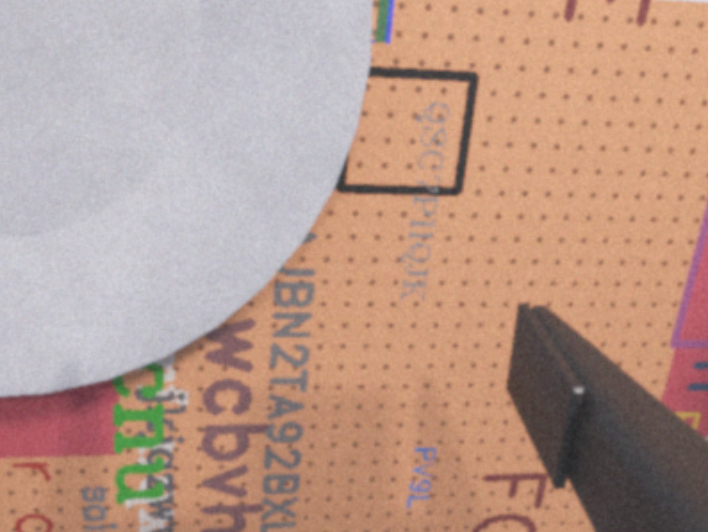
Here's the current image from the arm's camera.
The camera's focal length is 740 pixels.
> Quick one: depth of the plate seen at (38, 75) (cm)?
Approximately 20.7 cm
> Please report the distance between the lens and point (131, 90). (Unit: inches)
Approximately 8.4 in
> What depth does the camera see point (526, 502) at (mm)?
Approximately 312 mm
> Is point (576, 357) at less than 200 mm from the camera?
Yes
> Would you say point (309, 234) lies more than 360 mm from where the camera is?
No
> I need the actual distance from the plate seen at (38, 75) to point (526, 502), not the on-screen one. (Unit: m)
Approximately 0.245 m
